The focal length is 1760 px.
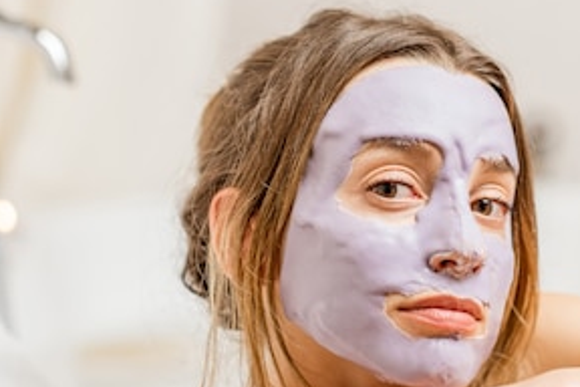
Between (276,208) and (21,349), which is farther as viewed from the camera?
(21,349)

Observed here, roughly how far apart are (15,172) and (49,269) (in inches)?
6.8

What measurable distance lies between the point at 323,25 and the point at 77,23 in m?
1.30

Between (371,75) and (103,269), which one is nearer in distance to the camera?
(371,75)

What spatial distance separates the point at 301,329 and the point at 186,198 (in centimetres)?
16

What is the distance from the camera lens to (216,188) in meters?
1.22

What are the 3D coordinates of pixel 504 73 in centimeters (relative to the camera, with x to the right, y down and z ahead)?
(15, -8, 122)

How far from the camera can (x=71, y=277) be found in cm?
241

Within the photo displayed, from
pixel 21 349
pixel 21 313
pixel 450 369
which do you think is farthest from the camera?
pixel 21 313

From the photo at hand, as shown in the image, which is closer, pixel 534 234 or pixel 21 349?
pixel 534 234

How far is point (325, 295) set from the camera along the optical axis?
3.71ft

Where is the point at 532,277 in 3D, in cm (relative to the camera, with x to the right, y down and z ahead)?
(17, 6, 123)

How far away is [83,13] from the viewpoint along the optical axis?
8.10 feet

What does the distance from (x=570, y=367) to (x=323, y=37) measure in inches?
12.7

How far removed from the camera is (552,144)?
305 centimetres

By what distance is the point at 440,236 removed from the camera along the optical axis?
1.11 meters

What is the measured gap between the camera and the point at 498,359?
1.28 meters

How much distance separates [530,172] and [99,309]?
1.29 m

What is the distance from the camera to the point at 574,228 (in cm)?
254

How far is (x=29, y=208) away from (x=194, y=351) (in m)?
1.10

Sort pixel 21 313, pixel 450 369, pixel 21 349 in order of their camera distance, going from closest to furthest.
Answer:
pixel 450 369 → pixel 21 349 → pixel 21 313

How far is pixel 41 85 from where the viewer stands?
2.47 m

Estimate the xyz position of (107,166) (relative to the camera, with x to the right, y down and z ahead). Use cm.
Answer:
(-26, -4, 258)
